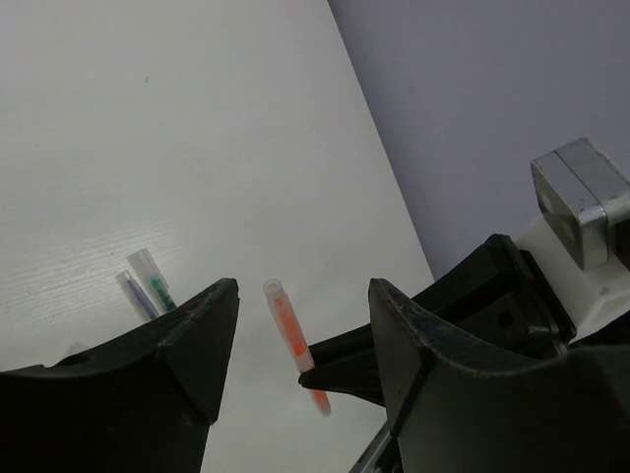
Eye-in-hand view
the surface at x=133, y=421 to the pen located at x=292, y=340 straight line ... 130 millimeters
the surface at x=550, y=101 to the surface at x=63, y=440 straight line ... 731 millimeters
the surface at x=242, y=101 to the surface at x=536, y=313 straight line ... 435 millimeters
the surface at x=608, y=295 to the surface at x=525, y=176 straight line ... 565 millimeters
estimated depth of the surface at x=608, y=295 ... 161 millimeters
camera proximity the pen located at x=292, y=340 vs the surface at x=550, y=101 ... the pen located at x=292, y=340
